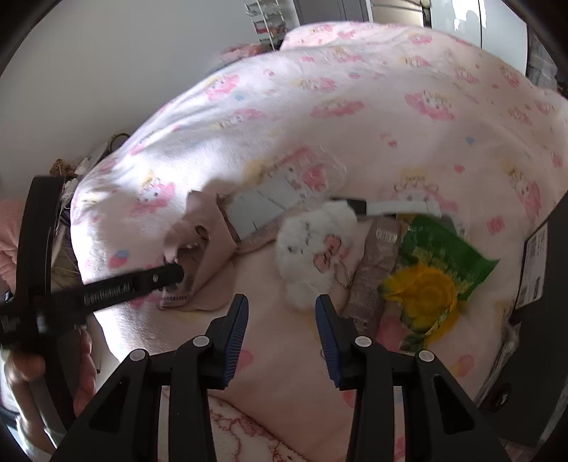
Prompt: In this picture, how far from the camera is point column 348, row 221? Use mm. Tell me briefly.
Response: 190 mm.

Prompt: ok so point column 344, row 150 and point column 308, row 413, which one is further away from the camera in this shot
Tell me briefly.
Response: That's point column 344, row 150.

Prompt: How far away from the viewer does point column 340, row 337 sit? Use mm. Tell me briefly.
Response: 79 mm or so.

Prompt: Between point column 340, row 337 and point column 311, row 282, how far is it? Use mm. Tell me briefly.
Response: roughly 103 mm

Prompt: Does point column 311, row 282 lie farther from the camera than point column 146, row 260?
Response: No

Prompt: Please tell me the depth of point column 247, row 117 as seen from the camera. Use mm. Tell me briefly.
Response: Depth: 332 mm.

Prompt: How long would a straight line from point column 146, row 260 to point column 344, row 150 be? Use mm. Tell me briefly.
Response: About 275 mm apart.

